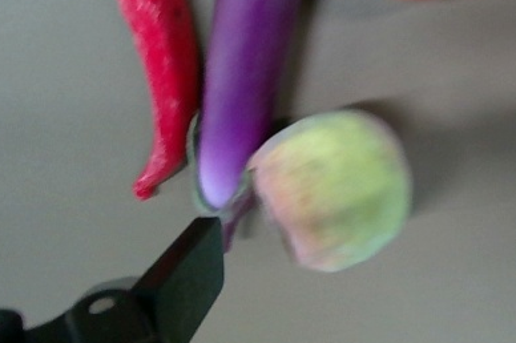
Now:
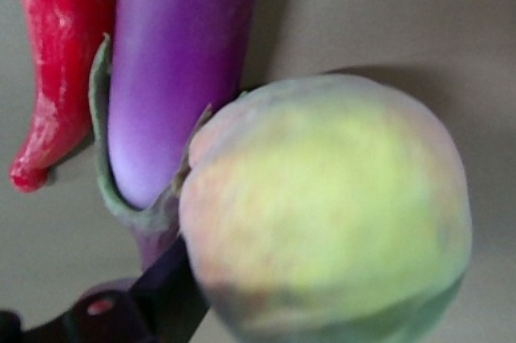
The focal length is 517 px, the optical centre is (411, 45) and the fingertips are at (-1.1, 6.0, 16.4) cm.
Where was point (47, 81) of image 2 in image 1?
[161, 137]
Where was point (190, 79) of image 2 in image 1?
[243, 137]
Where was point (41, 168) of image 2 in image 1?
[153, 185]
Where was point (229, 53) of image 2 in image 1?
[264, 122]
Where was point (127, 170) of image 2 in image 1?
[209, 187]
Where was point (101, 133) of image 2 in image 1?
[195, 165]
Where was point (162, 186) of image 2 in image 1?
[230, 195]
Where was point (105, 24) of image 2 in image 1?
[194, 105]
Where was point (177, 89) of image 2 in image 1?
[236, 143]
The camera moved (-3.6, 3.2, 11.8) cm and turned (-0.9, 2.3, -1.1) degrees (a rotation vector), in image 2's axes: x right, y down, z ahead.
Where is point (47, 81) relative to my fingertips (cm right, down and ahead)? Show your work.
In image 1: (161, 137)
Lens distortion: small
Corrected for the turn = (161, 137) rotated by (0.9, -2.3, 1.1) degrees = (134, 125)
Parallax in x = 134 − 47 = 87 px
Pixels from centre = 134 − 411 = -277 px
Depth = (focal length × move right − pixels from centre × move ahead) / parallax = (517 × (-3.6) − (-277) × 11.8) / 87 = (-1861.2 − (-3268.6)) / 87 = 1407.4 / 87 = 16.2 cm
Right of the camera ≈ -11.6 cm
Down from the camera ≈ 1.1 cm
Offset = (right, down, depth) − fingertips = (-11.6, 1.1, 16.2) − (-1.1, 6.0, 16.4) = (-10.5, -4.9, -0.2) cm
Between the fingers? no
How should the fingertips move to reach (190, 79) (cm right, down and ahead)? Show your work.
In image 1: (243, 137)
Lens distortion: small
Corrected for the turn = (243, 137) rotated by (0.9, -2.3, 1.1) degrees = (219, 126)
Parallax in y = 126 − 79 = 47 px
Pixels from centre = 126 − 45 = 81 px
Depth = (focal length × move down − pixels from centre × move ahead) / parallax = (517 × 3.2 − 81 × 11.8) / 47 = (1654.4 − 955.8) / 47 = 698.6 / 47 = 14.9 cm
Right of the camera = (x − centre x) × depth / focal length = (190 − 411) × 14.9 / 517 = -6.4 cm
Down from the camera = (y − centre y) × depth / focal length = (79 − 45) × 14.9 / 517 = 1.0 cm
Offset = (right, down, depth) − fingertips = (-6.4, 1.0, 14.9) − (-1.1, 6.0, 16.4) = (-5.3, -5.0, -1.5) cm
Between the fingers? no
